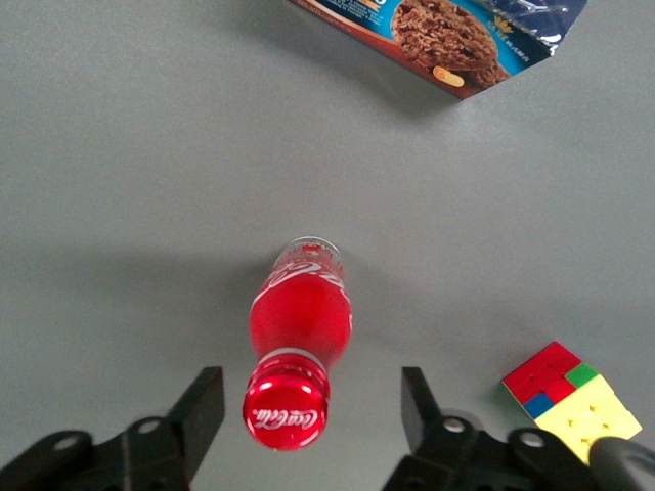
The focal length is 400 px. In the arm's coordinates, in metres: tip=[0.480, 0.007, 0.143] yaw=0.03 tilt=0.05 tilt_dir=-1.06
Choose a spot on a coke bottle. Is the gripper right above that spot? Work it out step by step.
Coke bottle: pixel (300, 317)
Where the gripper would land: (307, 381)
Offset right in the image ≈ -0.002 m
Offset up in the image ≈ 0.022 m
Image right, in the arm's axes = (cos(yaw), sin(yaw)) = (cos(0.03), sin(0.03)) = (1.000, 0.030)
Image up, in the arm's axes = (-sin(yaw), cos(yaw)) = (-0.030, 1.000)
Move = offset right × image right + offset up × image up = -0.002 × (1.000, 0.030) + 0.022 × (-0.030, 1.000) = (-0.003, 0.022) m
Target = tip + move = (0.480, 0.007) + (-0.003, 0.022) = (0.477, 0.029) m
Length of the move = √((-0.003)² + 0.022²) = 0.022 m
Lined up (within 0.02 m)? 0.022 ≥ 0.02, so no
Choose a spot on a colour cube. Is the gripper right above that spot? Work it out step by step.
Colour cube: pixel (562, 400)
Where the gripper would land: (307, 381)
Offset right in the image ≈ 0.169 m
Offset up in the image ≈ -0.076 m
Image right, in the arm's axes = (cos(yaw), sin(yaw)) = (cos(0.03), sin(0.03)) = (1.000, 0.030)
Image up, in the arm's axes = (-sin(yaw), cos(yaw)) = (-0.030, 1.000)
Move = offset right × image right + offset up × image up = 0.169 × (1.000, 0.030) + (-0.076) × (-0.030, 1.000) = (0.171, -0.071) m
Target = tip + move = (0.480, 0.007) + (0.171, -0.071) = (0.651, -0.064) m
Length of the move = √(0.171² + (-0.071)²) = 0.185 m
Lined up (within 0.02 m)? 0.185 ≥ 0.02, so no
